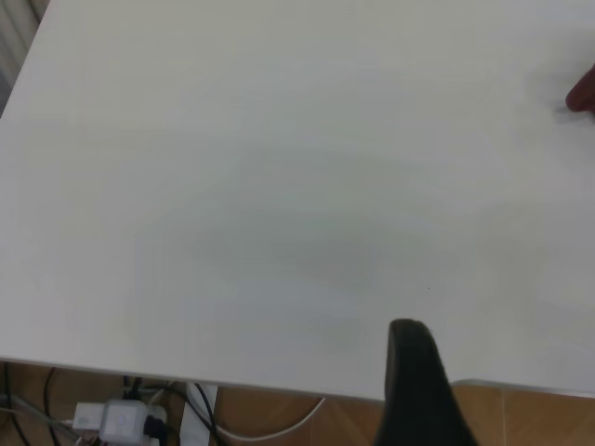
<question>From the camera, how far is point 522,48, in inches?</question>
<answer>approximately 24.5 in</answer>
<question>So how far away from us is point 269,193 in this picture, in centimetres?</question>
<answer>approximately 53.4 cm</answer>
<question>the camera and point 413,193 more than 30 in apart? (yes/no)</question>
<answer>no</answer>
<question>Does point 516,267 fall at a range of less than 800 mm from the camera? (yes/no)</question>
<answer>yes</answer>
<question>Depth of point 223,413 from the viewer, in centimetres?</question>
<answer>approximately 125.7 cm</answer>
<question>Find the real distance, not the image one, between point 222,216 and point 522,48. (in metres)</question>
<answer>approximately 0.375 m</answer>
